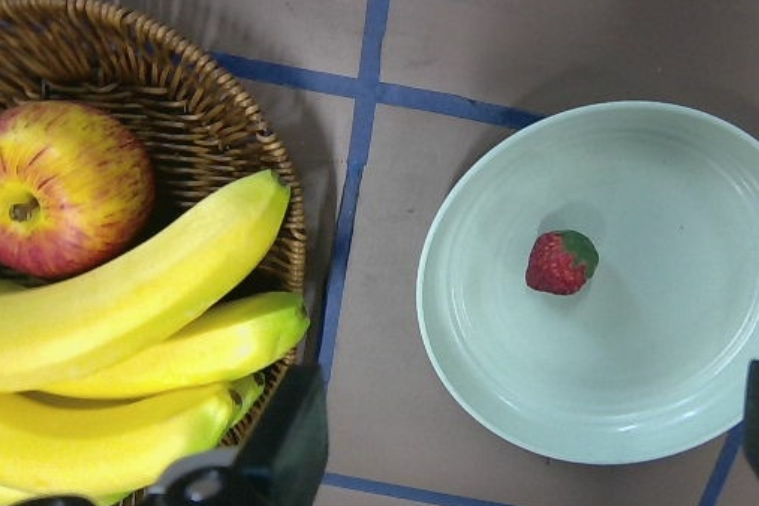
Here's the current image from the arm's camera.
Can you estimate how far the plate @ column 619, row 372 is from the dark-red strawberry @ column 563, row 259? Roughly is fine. ~9 cm
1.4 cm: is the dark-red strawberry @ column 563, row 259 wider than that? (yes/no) yes
